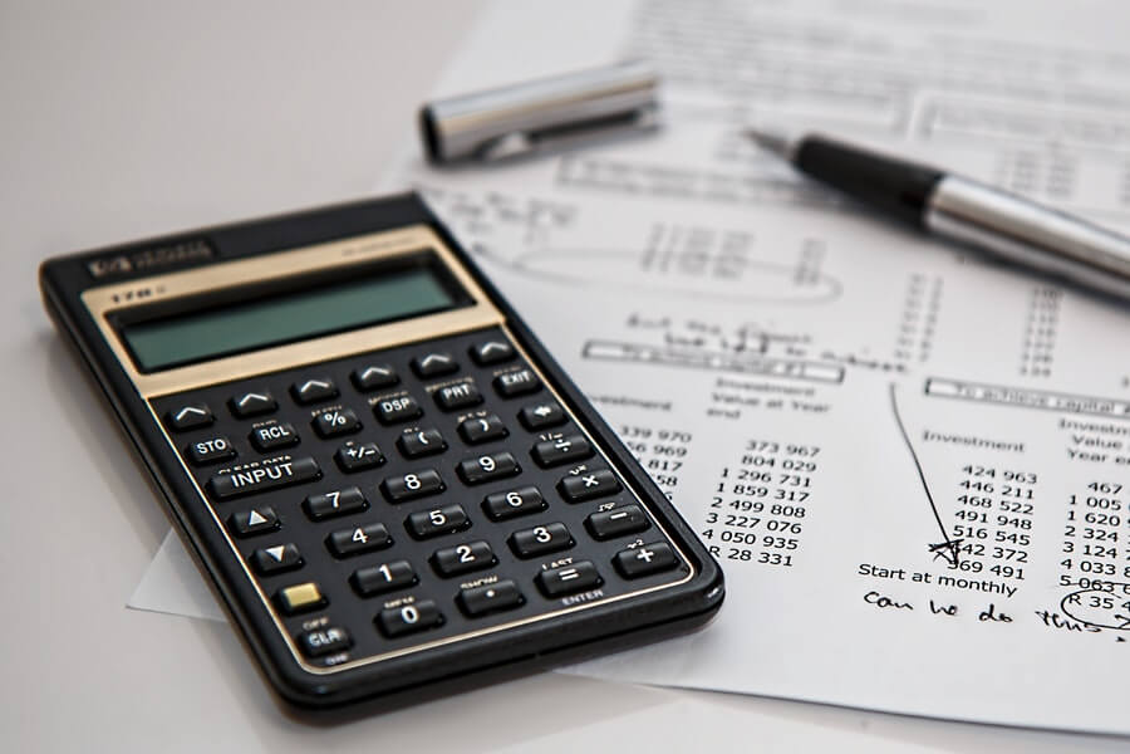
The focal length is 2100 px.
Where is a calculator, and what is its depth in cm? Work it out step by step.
Position in the image: (377, 455)
Edges: (80, 254), (658, 636)
Size in pixels = √((658 − 80)² + (636 − 254)²) = 693 px
Physical size ≈ 12.8 cm
Depth = focal length × physical size / size in pixels = 2100 × 12.8 / 693 = 38.8 cm
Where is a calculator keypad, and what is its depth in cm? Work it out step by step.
Position in the image: (413, 494)
Edges: (183, 456), (684, 562)
Size in pixels = √((684 − 183)² + (562 − 456)²) = 512 px
Physical size ≈ 9.3 cm
Depth = focal length × physical size / size in pixels = 2100 × 9.3 / 512 = 38.1 cm
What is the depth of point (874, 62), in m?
0.558
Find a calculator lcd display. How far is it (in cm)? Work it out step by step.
Position in the image: (286, 318)
Edges: (128, 346), (450, 285)
Size in pixels = √((450 − 128)² + (346 − 285)²) = 328 px
Physical size ≈ 6.6 cm
Depth = focal length × physical size / size in pixels = 2100 × 6.6 / 328 = 42.3 cm
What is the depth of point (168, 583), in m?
0.384
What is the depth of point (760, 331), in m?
0.450
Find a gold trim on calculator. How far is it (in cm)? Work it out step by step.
Position in the image: (328, 351)
Edges: (87, 290), (689, 577)
Size in pixels = √((689 − 87)² + (577 − 290)²) = 667 px
Physical size ≈ 13.4 cm
Depth = focal length × physical size / size in pixels = 2100 × 13.4 / 667 = 42.2 cm
